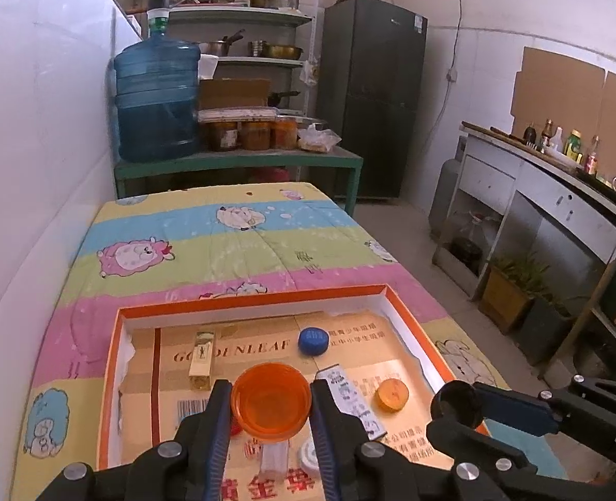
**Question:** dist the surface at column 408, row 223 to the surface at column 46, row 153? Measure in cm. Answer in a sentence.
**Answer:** The 3D distance between the surface at column 408, row 223 and the surface at column 46, row 153 comes to 200.2 cm.

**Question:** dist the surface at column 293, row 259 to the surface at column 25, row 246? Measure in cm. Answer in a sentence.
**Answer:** The 3D distance between the surface at column 293, row 259 and the surface at column 25, row 246 comes to 35.7 cm.

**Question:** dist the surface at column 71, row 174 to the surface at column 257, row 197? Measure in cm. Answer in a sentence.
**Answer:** The 3D distance between the surface at column 71, row 174 and the surface at column 257, row 197 comes to 37.4 cm.

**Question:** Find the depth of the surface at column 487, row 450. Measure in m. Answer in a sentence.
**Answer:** The estimated depth of the surface at column 487, row 450 from the camera is 0.099 m.

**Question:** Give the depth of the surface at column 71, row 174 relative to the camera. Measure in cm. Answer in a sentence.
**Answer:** In this image, the depth of the surface at column 71, row 174 is roughly 43.2 cm.

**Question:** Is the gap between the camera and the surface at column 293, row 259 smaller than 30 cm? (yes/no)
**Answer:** No

